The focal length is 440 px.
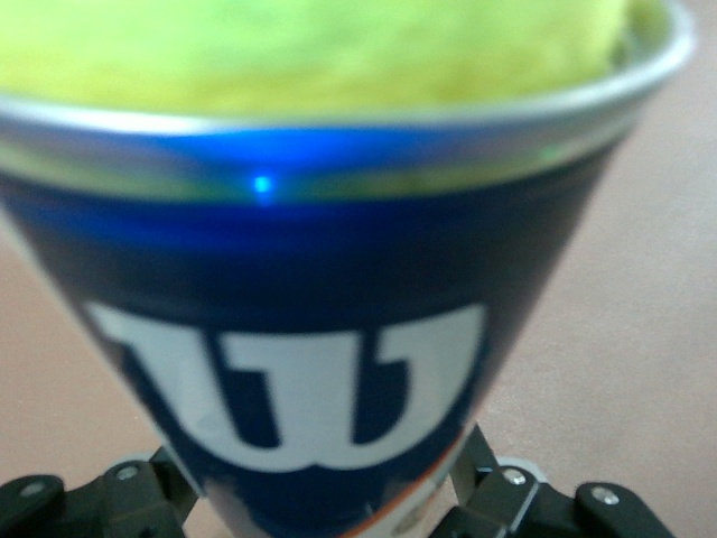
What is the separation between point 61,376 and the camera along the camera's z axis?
0.250 meters

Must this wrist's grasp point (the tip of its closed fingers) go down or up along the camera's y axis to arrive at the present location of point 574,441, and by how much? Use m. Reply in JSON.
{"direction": "down", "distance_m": 0.023}

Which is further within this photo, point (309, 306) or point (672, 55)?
point (672, 55)

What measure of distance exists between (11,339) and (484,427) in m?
0.289

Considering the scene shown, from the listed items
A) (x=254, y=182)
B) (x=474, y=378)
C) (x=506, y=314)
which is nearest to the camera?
(x=254, y=182)

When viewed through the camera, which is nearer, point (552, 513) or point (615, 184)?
point (552, 513)

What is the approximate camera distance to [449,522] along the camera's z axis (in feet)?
0.281

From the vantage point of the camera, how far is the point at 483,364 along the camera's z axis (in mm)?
250

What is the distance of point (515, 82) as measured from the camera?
0.323m

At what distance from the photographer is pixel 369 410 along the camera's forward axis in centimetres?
14.3

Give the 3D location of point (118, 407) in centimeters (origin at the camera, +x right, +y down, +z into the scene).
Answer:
(-13.4, 7.3, 23.7)

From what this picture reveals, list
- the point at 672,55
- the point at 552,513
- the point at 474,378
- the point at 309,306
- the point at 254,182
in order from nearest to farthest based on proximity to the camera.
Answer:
the point at 552,513 → the point at 309,306 → the point at 254,182 → the point at 474,378 → the point at 672,55

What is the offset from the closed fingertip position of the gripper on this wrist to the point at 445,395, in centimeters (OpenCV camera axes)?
(5.2, -0.2, 5.1)

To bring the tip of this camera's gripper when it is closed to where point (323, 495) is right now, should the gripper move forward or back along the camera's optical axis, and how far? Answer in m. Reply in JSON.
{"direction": "back", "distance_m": 0.028}

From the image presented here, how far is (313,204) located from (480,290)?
0.128 meters

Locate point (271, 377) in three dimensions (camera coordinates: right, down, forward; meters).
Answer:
(-0.029, 0.033, 0.138)

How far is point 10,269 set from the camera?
0.312m

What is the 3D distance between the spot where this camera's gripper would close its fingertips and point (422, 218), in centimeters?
10.3

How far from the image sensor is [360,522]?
143 millimetres

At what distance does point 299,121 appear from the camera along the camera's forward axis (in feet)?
0.723

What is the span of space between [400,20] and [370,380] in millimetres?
255

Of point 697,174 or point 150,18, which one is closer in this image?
point 150,18

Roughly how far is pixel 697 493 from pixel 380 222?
196 millimetres

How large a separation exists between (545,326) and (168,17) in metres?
0.310

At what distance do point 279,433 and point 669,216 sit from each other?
0.353 metres

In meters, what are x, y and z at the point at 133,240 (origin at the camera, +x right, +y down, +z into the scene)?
(-0.093, -0.014, 0.176)

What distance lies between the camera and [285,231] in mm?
157
